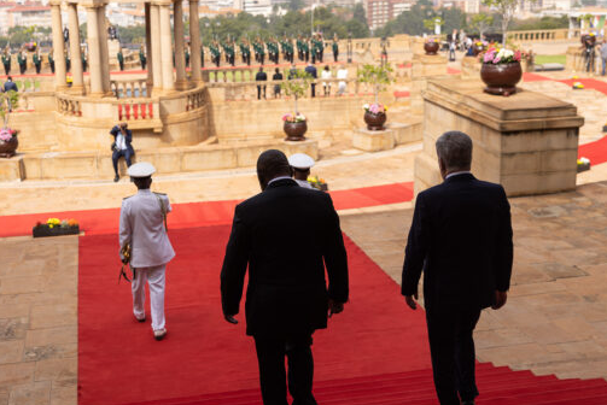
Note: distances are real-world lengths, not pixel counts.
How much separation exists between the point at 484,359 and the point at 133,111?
20.0 metres

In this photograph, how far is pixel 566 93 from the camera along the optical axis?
30476 millimetres

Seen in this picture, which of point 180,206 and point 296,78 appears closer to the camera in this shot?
point 180,206

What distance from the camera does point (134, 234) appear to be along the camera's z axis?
8345mm

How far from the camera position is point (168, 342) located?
8.62 m

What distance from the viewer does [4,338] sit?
8.41 meters

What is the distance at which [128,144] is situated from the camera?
21.3 meters

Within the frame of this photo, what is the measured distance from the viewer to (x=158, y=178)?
21.5 meters

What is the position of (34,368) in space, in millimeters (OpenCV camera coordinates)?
(-2381, 1467, 7759)

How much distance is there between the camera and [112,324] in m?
9.01

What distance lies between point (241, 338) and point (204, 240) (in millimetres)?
3890

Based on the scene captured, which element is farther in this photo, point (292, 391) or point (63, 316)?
point (63, 316)

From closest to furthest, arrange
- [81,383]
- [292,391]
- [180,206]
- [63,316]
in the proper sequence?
[292,391] → [81,383] → [63,316] → [180,206]

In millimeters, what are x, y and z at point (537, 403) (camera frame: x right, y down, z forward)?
(1533, 1315, 5822)

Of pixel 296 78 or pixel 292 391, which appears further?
pixel 296 78

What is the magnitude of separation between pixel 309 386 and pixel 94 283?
17.9 ft

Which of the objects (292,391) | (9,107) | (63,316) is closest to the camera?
(292,391)

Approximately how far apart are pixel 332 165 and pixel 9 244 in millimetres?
12507

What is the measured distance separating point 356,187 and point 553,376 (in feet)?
44.4

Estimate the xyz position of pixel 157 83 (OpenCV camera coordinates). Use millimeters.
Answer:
(-4586, -3733, 27402)

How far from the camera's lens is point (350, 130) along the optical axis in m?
32.5

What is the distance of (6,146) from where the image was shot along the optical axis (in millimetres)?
22267

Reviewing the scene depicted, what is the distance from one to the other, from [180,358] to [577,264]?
15.3ft
